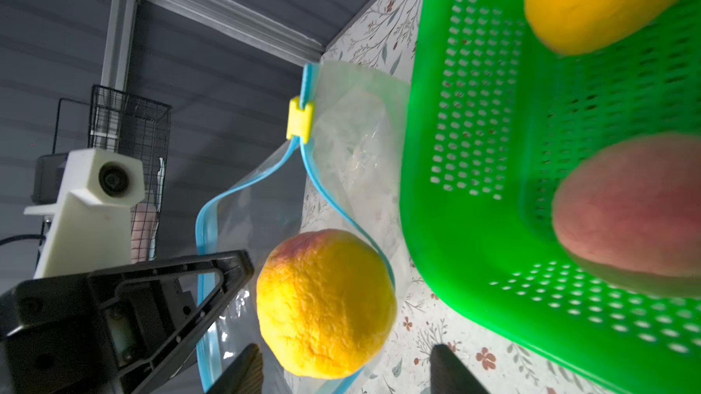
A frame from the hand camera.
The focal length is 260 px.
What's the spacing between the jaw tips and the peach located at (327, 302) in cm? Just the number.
2.8
